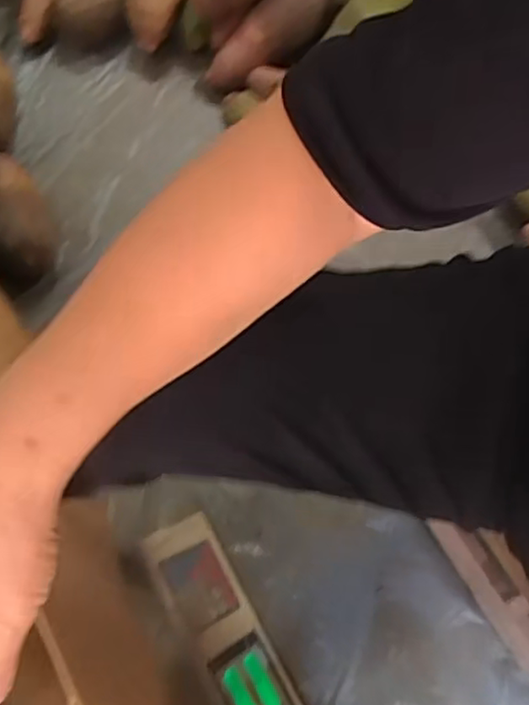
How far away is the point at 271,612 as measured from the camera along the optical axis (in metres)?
0.661

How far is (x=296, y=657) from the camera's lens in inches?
25.58

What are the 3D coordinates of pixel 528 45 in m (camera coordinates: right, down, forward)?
(0.088, -0.103, 0.219)

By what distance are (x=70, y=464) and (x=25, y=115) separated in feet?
2.574

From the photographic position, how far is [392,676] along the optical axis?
65.7 centimetres

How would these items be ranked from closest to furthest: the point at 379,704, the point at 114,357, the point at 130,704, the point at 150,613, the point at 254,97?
1. the point at 114,357
2. the point at 130,704
3. the point at 150,613
4. the point at 379,704
5. the point at 254,97

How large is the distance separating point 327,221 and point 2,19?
0.868 m

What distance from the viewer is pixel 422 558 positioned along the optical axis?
0.682 metres

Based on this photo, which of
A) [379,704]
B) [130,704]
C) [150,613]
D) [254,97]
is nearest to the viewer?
[130,704]

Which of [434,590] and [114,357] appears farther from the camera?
[434,590]

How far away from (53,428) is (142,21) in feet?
2.556

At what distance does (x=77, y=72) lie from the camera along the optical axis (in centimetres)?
89.0

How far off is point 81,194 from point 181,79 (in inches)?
8.79

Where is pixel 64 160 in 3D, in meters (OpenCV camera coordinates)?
(-0.282, -0.269, 0.902)

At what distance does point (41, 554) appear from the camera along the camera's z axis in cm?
24.3

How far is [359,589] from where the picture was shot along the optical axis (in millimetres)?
685

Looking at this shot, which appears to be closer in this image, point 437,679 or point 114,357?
point 114,357

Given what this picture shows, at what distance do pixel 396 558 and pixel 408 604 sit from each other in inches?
1.96

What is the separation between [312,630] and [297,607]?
0.089 feet

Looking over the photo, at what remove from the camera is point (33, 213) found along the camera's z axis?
78.2 centimetres

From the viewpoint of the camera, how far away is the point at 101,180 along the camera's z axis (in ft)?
2.721

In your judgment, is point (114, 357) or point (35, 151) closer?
point (114, 357)

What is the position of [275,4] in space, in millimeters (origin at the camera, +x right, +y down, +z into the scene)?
(13, -435, 816)
